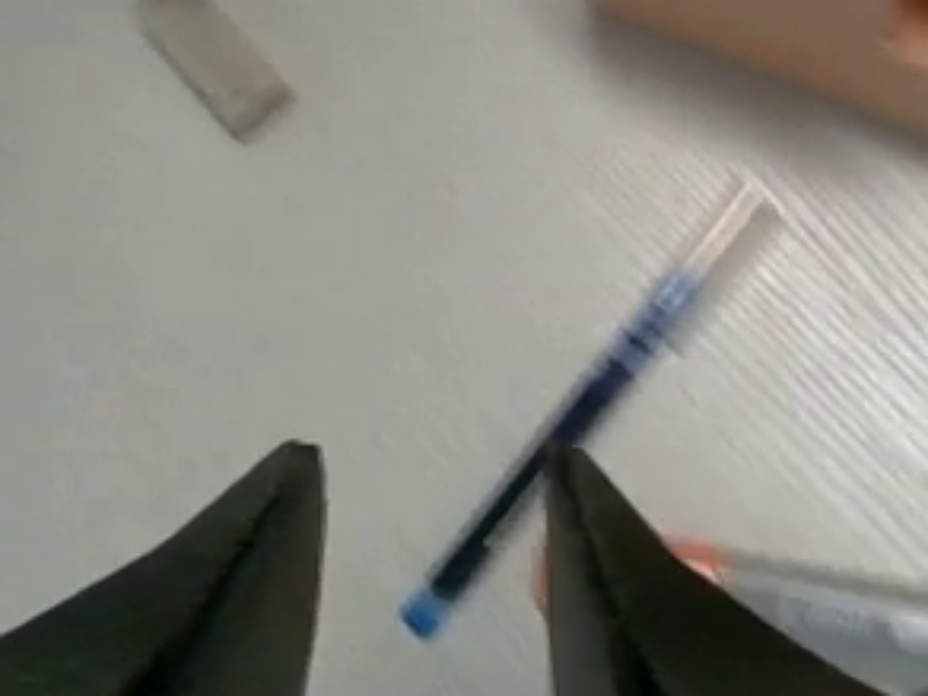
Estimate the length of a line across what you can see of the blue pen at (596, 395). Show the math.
Actual size ≈ 14.5 cm
Opposite edges: (408, 627), (763, 191)
Size in the image = sqrt((763 - 408)^2 + (627 - 191)^2) = 562 px
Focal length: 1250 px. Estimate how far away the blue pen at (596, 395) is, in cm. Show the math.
Distance = focal length * actual size / size in the image = 1250 * 14.5 / 562 = 32.3 cm
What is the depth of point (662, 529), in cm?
31.2
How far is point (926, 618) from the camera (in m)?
0.284
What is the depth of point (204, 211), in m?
0.360
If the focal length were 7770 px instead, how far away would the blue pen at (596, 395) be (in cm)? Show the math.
Distance = focal length * actual size / size in the image = 7770 * 14.5 / 562 = 200.5 cm
